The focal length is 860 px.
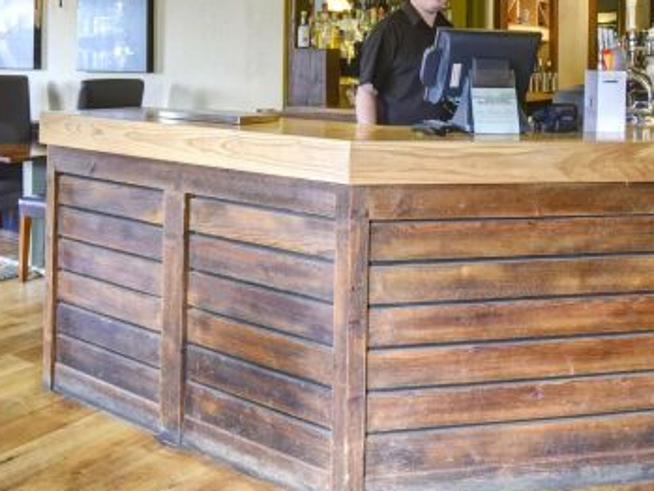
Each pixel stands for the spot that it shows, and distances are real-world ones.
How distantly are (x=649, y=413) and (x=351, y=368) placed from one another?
0.91m

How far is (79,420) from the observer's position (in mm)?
3120

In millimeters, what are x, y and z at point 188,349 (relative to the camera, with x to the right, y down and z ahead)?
(-431, 326, 2798)

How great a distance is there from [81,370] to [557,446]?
1.76 m

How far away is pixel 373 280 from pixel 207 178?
0.67 m

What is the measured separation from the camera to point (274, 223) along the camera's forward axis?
2476 millimetres

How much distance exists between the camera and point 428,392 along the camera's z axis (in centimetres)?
238

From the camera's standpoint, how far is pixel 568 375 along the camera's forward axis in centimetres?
243

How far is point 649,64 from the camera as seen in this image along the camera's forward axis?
3673 millimetres

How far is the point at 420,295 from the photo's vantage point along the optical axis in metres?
2.33

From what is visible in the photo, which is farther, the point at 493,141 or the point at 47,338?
the point at 47,338

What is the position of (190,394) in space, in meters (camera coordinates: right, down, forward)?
(-0.43, 0.47, 2.82)

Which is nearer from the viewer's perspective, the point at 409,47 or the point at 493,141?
the point at 493,141

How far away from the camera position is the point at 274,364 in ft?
8.31

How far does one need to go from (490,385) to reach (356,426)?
390mm

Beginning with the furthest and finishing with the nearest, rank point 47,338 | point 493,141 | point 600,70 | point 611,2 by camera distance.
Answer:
point 611,2, point 47,338, point 600,70, point 493,141

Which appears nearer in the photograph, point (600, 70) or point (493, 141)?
point (493, 141)

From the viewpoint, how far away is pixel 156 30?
607 cm

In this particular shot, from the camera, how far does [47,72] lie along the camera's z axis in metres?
7.04

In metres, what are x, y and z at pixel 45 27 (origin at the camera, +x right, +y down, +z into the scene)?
(-2.18, -1.71, 6.98)

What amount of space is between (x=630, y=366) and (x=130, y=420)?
5.54 ft

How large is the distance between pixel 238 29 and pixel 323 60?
2.48 feet

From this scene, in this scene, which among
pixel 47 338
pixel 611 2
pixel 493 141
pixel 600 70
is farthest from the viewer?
pixel 611 2
